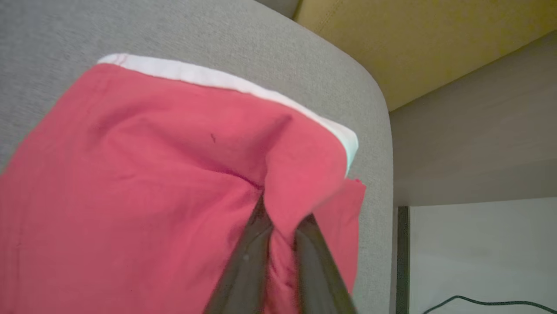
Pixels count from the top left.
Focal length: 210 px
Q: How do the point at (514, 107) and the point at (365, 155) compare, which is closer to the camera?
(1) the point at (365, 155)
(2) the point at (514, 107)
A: (1) the point at (365, 155)
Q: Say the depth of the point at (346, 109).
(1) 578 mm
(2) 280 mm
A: (2) 280 mm
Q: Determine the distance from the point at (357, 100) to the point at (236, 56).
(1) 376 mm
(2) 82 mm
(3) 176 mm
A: (3) 176 mm
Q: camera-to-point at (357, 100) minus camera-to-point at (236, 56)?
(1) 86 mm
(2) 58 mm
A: (1) 86 mm
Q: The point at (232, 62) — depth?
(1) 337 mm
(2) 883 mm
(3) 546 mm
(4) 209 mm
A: (4) 209 mm
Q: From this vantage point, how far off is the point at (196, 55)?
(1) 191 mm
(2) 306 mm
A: (1) 191 mm
